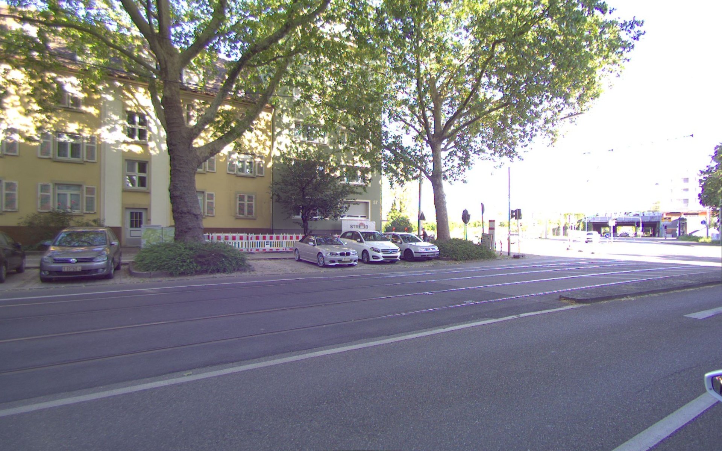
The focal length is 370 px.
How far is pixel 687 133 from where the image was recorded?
51.5 ft

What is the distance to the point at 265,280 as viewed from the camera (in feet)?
33.4

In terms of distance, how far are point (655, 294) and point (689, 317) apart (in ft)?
7.82

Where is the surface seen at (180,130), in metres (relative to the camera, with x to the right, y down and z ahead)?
(-6.94, -3.56, 14.04)

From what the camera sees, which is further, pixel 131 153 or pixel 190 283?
pixel 131 153

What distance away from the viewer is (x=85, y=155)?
2189 centimetres

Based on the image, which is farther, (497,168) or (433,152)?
(497,168)

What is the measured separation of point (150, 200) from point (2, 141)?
7.46 m

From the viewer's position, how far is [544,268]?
547 inches

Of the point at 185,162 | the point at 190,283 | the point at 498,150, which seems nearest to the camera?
the point at 190,283

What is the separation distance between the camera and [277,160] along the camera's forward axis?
2783 centimetres

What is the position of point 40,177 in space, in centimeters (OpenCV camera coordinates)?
(-1818, -271, 2080)

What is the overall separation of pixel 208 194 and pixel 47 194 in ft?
28.0

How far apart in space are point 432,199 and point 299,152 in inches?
410

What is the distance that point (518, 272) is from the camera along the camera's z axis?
12351 millimetres

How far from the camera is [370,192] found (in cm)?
3238

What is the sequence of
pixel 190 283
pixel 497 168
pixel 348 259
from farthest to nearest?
pixel 497 168 > pixel 348 259 > pixel 190 283

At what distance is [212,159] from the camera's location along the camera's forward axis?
2572 centimetres

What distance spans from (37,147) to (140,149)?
4.98m

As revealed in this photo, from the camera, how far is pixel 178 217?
552 inches

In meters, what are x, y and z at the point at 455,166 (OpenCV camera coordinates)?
(6.63, -4.25, 26.58)

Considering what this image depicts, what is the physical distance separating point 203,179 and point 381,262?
1516 cm
